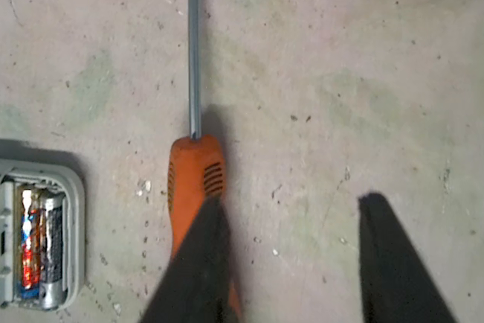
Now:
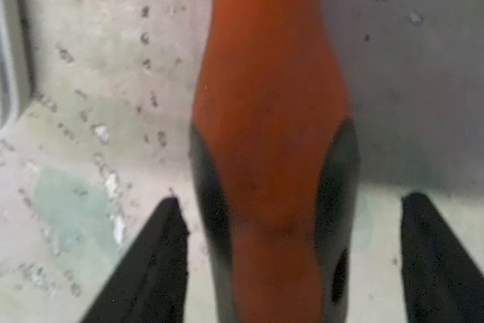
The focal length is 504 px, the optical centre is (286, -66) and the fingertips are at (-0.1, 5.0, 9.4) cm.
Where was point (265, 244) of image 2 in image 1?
out of view
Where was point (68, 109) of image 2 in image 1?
[101, 292]
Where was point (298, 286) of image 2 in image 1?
out of view
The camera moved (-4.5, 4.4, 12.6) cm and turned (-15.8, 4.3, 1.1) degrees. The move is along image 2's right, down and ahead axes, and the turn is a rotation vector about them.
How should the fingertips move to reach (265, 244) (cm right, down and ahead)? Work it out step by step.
Same point in image 1: out of view, so can't triangulate
Estimated depth: about 7.7 cm
Right of the camera: about -0.3 cm
Down from the camera: about 4.4 cm
From the fingertips = (right, down, depth) - fingertips = (-0.3, 4.4, 7.7) - (-0.1, 5.0, 9.4) = (-0.2, -0.6, -1.7) cm
Between the fingers? maybe
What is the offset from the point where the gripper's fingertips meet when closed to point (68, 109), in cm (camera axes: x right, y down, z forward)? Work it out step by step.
Same point in image 1: (101, 292)
Lens distortion: small, but non-square pixels can throw off triangulation
Estimated depth: about 11.4 cm
Right of the camera: about -5.0 cm
Down from the camera: about 3.7 cm
From the fingertips = (right, down, depth) - fingertips = (-5.0, 3.7, 11.4) - (-0.1, 5.0, 9.4) = (-4.9, -1.3, 2.0) cm
Between the fingers? no
